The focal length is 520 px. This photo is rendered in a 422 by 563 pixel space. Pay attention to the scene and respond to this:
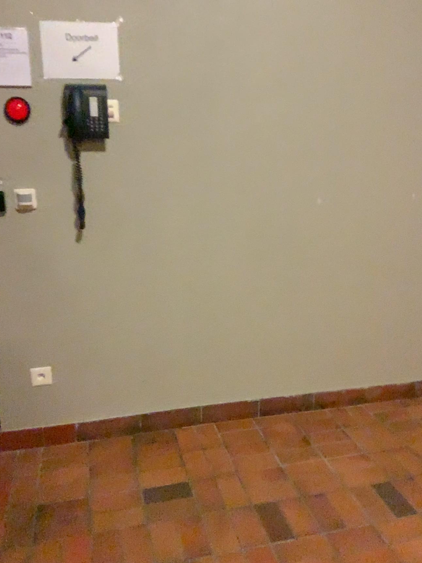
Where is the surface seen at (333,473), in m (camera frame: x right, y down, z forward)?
(0.52, 0.81, 2.22)

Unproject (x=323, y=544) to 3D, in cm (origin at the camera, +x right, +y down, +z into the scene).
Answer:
(40, 92, 185)

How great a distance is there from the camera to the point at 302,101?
2.28 metres

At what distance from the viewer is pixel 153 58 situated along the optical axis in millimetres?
2077

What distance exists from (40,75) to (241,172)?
0.92 metres

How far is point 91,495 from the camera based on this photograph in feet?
6.81

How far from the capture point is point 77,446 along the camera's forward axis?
2.37m

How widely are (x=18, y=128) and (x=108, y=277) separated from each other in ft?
2.35

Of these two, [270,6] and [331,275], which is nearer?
[270,6]

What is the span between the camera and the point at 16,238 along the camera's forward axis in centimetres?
214

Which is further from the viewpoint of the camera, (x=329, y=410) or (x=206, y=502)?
(x=329, y=410)

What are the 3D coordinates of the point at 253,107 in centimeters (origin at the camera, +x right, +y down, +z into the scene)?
(18, -76, 223)

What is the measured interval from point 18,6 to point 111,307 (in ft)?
4.12

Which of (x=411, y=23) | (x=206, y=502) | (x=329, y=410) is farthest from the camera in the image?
(x=329, y=410)

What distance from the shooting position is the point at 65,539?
1.85 meters

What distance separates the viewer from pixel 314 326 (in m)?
2.62

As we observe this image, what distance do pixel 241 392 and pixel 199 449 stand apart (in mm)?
379

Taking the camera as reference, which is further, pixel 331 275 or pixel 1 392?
pixel 331 275

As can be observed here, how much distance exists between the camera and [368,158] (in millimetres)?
2432

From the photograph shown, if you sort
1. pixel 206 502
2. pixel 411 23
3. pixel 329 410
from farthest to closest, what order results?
pixel 329 410 > pixel 411 23 > pixel 206 502

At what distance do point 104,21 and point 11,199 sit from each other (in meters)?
0.80

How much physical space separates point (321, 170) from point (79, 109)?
1115 millimetres

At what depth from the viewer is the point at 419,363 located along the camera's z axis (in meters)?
2.85
